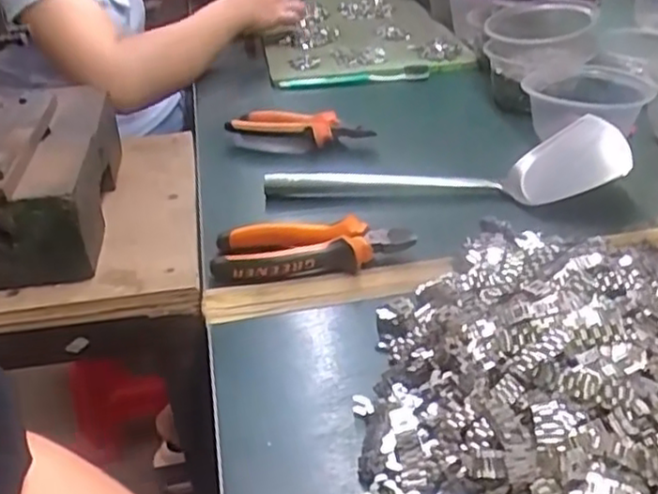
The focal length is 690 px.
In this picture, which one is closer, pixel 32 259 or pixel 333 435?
pixel 333 435

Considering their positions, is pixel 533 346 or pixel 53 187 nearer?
pixel 533 346

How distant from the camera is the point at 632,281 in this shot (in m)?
0.435

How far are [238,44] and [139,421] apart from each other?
2.183 feet

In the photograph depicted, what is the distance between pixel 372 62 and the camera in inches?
36.46

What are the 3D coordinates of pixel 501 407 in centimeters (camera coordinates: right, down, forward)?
(8.8, 8.1, 35.2)

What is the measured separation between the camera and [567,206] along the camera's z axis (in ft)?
1.883

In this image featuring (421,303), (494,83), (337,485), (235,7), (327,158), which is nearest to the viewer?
(337,485)

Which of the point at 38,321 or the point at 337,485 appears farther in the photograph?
the point at 38,321

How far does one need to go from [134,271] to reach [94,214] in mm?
55

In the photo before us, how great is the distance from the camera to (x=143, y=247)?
1.934 ft

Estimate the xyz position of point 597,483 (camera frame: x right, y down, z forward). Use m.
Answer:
(0.123, 0.108, 0.318)

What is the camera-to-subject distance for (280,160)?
721mm

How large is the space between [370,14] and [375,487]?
0.925 m

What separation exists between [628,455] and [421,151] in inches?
24.44

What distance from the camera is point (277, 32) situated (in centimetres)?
106.6

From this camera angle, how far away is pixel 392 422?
14.78 inches

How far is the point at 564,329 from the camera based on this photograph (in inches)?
15.51

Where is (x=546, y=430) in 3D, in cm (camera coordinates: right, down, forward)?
(10.5, 8.8, 33.3)

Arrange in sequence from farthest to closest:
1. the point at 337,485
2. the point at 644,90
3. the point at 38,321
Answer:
the point at 644,90 → the point at 38,321 → the point at 337,485

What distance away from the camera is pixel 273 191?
0.622 metres

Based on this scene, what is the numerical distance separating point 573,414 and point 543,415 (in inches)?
0.73

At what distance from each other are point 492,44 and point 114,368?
21.81 inches
